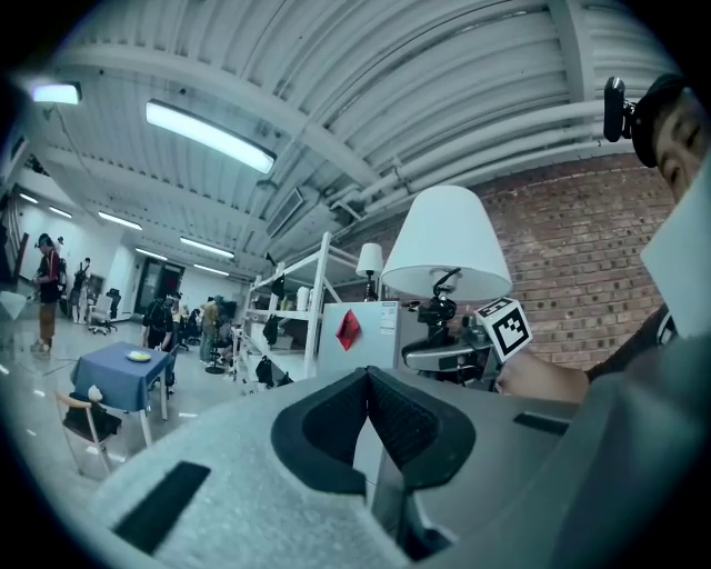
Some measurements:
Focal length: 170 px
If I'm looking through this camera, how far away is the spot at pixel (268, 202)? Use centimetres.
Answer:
Its depth is about 210.0 centimetres.
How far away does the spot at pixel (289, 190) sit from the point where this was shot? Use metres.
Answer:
It's roughly 1.871 metres from the lens.
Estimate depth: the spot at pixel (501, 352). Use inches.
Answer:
Estimated at 7.3 inches.
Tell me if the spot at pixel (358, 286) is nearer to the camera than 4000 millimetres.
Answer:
Yes
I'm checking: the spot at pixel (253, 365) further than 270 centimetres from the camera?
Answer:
No
